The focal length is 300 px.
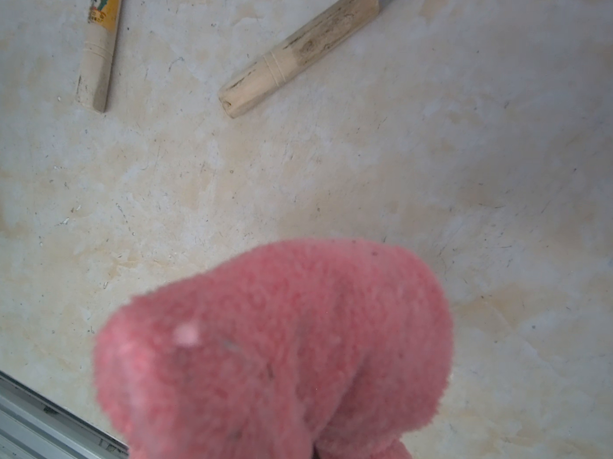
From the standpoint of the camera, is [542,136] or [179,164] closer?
[542,136]

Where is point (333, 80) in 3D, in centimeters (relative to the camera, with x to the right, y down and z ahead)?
(1.9, -10.6, 23.9)

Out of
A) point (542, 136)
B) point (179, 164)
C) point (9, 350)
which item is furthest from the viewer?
point (9, 350)

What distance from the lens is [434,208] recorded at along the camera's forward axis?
23.2cm

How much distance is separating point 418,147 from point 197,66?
0.633 feet

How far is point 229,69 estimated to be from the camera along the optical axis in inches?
9.89

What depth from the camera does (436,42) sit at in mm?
229

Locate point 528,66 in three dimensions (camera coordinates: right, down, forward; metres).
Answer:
(0.142, -0.098, 0.221)

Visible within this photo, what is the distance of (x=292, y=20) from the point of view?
0.242m

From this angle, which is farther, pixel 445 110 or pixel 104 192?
pixel 104 192

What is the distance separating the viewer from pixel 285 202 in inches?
9.76

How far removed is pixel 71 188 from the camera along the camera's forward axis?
279mm

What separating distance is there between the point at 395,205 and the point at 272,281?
190mm

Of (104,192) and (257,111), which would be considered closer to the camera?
(257,111)

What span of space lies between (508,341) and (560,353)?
0.031 metres

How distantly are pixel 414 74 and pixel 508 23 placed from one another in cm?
6.0

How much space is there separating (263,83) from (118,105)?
0.151m

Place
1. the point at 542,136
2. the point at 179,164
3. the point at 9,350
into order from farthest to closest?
1. the point at 9,350
2. the point at 179,164
3. the point at 542,136

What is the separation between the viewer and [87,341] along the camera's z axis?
0.283 meters

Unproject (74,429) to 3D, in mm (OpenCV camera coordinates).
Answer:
(-264, 212, 290)

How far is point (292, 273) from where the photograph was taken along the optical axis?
65 millimetres

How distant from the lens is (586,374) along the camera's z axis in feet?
0.725

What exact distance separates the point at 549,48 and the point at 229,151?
227 millimetres
